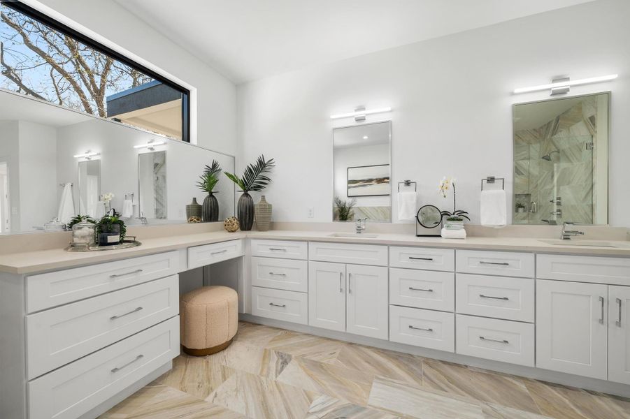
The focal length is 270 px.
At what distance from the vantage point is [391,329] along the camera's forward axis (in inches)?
80.4

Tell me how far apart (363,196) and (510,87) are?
151cm

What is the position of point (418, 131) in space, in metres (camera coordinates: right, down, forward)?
(0.96, -0.73, 2.51)

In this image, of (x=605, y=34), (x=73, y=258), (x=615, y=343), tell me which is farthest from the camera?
(x=605, y=34)

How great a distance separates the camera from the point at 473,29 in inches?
91.9

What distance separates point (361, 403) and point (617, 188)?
2346 mm

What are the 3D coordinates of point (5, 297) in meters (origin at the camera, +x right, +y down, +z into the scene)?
(-1.33, 0.38, 1.16)

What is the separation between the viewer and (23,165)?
5.01 ft

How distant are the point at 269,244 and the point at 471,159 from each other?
75.8 inches

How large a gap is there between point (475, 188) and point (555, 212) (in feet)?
1.90

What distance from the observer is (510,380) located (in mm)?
1735

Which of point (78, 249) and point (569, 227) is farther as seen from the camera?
point (569, 227)

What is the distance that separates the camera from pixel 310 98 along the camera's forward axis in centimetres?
294

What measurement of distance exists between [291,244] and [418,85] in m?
1.89

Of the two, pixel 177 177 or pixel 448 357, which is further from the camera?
pixel 177 177

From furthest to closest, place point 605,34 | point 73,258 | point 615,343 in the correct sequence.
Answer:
point 605,34, point 615,343, point 73,258

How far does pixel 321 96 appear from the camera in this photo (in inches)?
114

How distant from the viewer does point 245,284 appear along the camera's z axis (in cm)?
252

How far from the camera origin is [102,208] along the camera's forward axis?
193 centimetres

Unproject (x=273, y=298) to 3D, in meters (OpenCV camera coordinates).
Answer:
(-0.38, 0.81, 2.44)

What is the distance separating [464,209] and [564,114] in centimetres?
101

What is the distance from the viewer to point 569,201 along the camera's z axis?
6.83 ft

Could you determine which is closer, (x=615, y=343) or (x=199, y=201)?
(x=615, y=343)
